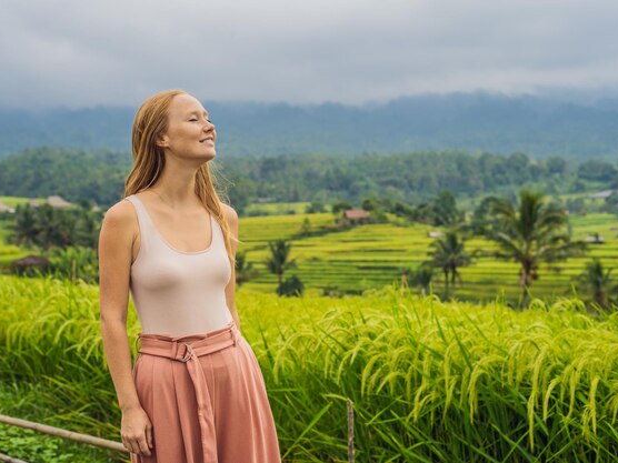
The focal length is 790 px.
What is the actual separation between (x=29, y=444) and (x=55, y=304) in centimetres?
125

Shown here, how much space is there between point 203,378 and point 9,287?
4656 mm

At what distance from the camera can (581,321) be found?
3454 mm

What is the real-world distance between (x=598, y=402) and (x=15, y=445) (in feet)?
8.85

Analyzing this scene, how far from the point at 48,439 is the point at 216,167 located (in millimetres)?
2565

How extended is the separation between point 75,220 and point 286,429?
226ft

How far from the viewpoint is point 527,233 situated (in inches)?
1939

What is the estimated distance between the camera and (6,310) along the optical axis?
5168 mm

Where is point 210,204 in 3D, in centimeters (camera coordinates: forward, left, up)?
(190, 24, 6)

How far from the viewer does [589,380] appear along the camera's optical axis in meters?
2.76

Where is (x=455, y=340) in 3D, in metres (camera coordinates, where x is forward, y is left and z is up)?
(3.06, -0.56, -0.42)

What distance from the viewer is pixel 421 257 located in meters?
70.3

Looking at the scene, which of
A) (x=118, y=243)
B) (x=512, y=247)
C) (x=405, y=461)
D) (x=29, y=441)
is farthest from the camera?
(x=512, y=247)

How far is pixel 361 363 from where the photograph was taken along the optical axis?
10.6ft

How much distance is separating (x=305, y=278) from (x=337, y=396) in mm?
68311

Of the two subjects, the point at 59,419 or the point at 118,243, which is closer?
the point at 118,243

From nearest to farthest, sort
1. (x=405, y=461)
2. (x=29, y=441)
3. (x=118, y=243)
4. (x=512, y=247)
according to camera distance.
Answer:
(x=118, y=243) < (x=405, y=461) < (x=29, y=441) < (x=512, y=247)

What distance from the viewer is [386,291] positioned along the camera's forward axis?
506 cm

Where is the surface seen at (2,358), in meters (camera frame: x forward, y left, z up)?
(4.84, 1.88, -0.78)

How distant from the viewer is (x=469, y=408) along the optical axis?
292 centimetres

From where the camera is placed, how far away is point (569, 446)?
9.12 feet

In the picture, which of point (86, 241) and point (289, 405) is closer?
point (289, 405)

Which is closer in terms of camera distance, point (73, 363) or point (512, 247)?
point (73, 363)
